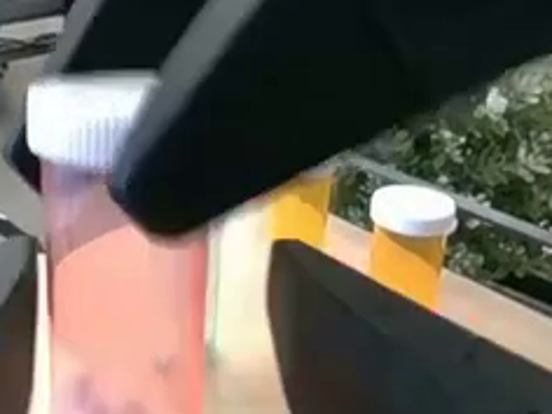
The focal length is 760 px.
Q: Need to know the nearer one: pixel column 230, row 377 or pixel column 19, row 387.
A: pixel column 19, row 387
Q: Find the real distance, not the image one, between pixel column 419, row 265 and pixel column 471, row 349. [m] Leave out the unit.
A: 0.200
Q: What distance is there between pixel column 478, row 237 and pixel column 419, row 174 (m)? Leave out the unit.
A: 0.046
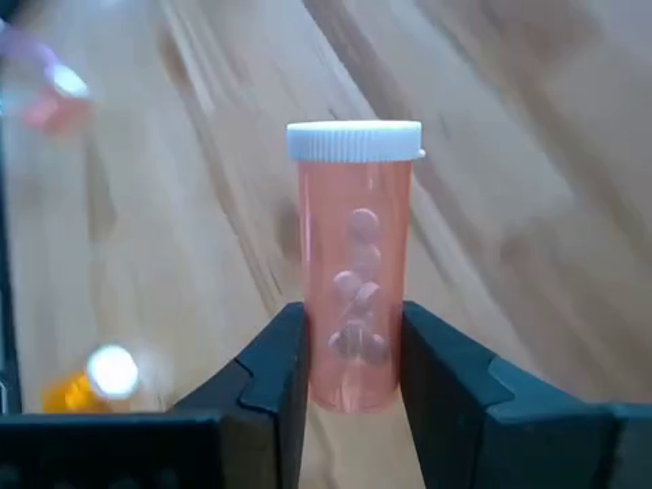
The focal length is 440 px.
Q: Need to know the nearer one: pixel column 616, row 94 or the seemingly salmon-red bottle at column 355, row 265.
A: seemingly salmon-red bottle at column 355, row 265
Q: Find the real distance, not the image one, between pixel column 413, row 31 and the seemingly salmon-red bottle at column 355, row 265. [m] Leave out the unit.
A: 0.162
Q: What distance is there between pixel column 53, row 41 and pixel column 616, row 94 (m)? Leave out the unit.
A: 0.463
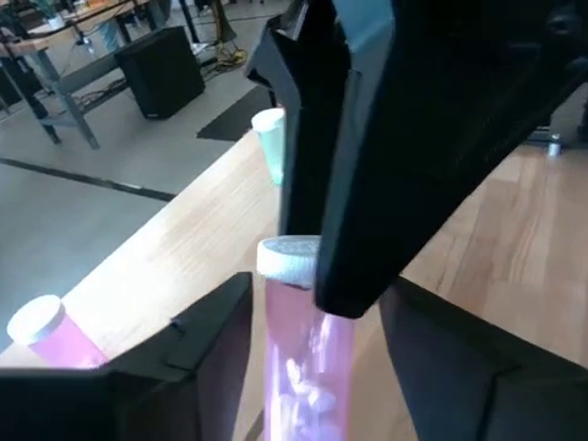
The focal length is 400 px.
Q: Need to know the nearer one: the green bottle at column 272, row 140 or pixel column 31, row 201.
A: green bottle at column 272, row 140
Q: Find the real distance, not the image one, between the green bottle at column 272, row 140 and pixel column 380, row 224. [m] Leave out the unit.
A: 0.240
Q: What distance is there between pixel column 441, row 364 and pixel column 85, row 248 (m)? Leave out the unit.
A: 2.363
